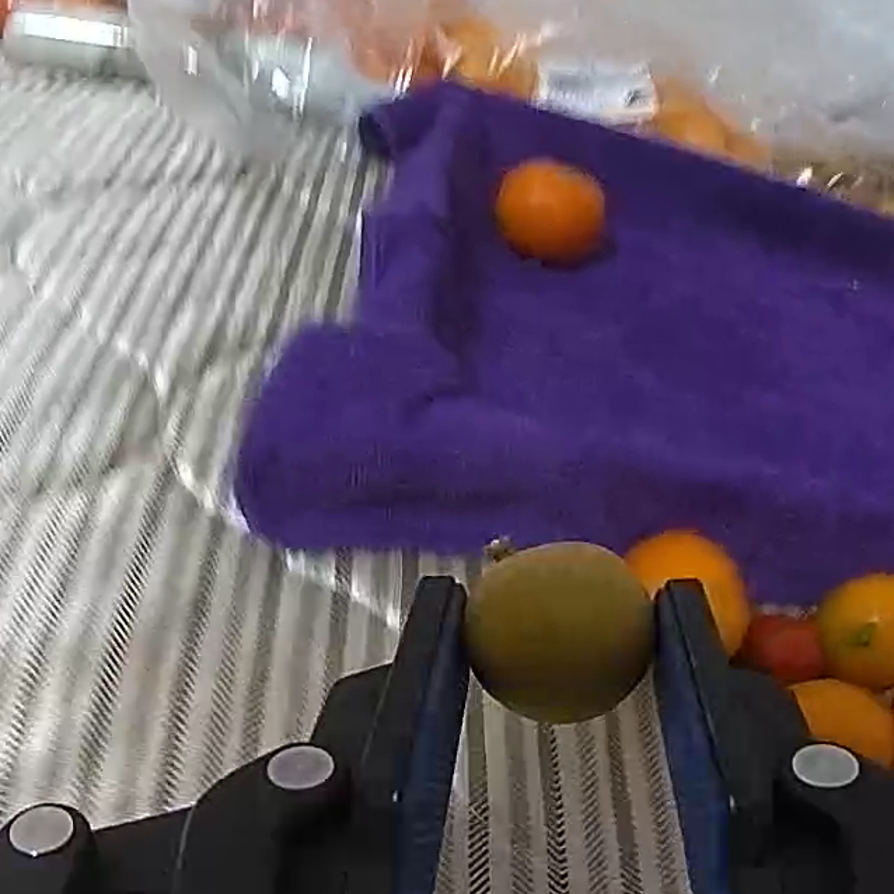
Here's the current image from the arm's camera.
Q1. how wide the smaller orange seen at (544, 205) is?
A) 0.040 m
B) 0.011 m
C) 0.021 m
D) 0.006 m
A1. A

Q2. The purple towel seen at (762, 369) is how far from the smaller orange seen at (544, 205)?
A) 0.147 m
B) 0.067 m
C) 0.099 m
A2. C

Q3. How far back from the lens is the yellow-green fruit seen at (559, 635)?
A) 0.108 m
B) 0.058 m
C) 0.201 m
D) 0.031 m
A3. A

